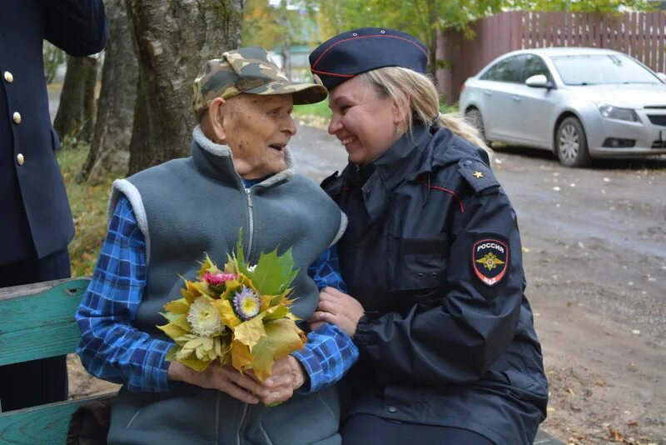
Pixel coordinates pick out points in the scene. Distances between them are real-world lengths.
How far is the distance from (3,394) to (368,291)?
52.3 inches

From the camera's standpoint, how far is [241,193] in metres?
2.70

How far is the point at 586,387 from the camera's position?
5320mm

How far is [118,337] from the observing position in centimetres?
255

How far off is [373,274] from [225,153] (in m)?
0.59

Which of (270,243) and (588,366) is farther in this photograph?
(588,366)

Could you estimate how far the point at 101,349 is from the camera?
2.55 metres

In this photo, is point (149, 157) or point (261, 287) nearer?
point (261, 287)

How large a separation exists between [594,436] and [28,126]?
3.07 meters

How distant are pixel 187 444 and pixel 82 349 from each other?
390 mm

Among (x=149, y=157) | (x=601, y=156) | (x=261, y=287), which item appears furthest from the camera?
(x=601, y=156)

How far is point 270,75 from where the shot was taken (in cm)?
269

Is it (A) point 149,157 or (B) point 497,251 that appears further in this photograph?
(A) point 149,157

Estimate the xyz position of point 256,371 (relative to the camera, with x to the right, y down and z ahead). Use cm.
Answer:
(-18, 36, 230)

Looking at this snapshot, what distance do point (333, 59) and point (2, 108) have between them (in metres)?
1.07

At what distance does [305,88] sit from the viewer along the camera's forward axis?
8.96ft

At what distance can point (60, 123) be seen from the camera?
1393 centimetres

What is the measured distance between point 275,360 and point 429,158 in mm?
828

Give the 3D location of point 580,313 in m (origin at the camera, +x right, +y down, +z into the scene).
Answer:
(1.77, 0.65, 6.81)

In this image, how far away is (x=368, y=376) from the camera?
297cm

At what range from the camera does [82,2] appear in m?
3.11

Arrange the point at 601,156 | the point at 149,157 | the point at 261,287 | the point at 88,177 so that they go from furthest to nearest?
1. the point at 601,156
2. the point at 88,177
3. the point at 149,157
4. the point at 261,287

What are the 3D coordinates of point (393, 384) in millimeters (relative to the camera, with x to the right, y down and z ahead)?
(179, 479, 2822)
